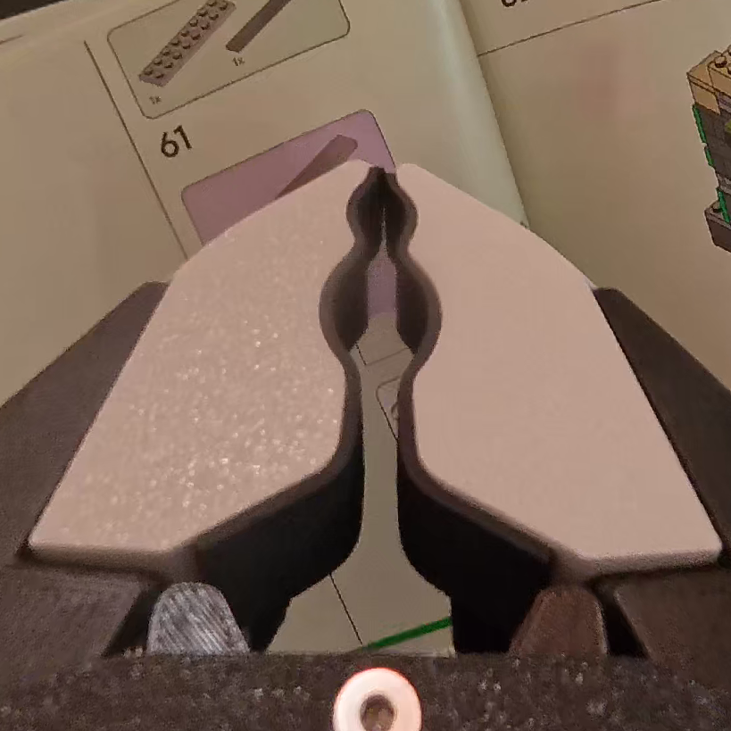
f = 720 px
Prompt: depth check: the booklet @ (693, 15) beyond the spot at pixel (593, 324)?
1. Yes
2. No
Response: 1

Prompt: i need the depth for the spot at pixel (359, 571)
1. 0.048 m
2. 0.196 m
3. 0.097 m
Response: 2

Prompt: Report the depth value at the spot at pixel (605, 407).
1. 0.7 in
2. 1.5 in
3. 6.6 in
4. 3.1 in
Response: 4

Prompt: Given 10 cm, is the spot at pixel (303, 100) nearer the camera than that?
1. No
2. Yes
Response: 1

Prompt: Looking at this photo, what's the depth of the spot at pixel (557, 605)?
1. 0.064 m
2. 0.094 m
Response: 1

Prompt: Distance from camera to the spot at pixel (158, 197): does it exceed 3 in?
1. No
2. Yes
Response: 2

